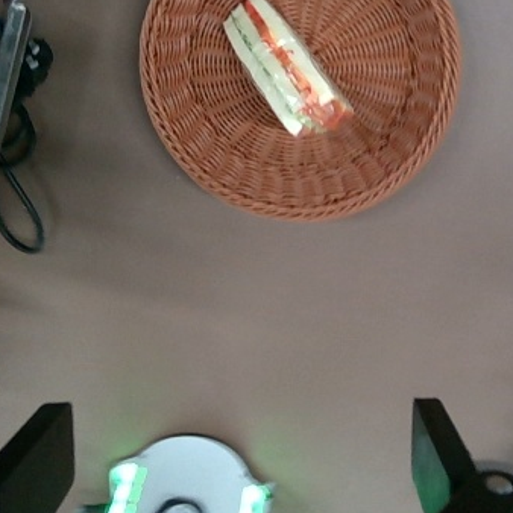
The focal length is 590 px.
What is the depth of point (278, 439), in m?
0.729
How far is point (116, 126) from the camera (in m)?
0.606
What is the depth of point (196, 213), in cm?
63.7
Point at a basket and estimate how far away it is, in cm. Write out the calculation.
Position in the image: (384, 149)
Edges: (140, 60), (459, 60)
Span in the image = 459 − 140 = 319 px
Physical span ≈ 29.0 cm
Distance = focal length × physical span / span in the image = 590 × 29.0 / 319 = 53.6 cm
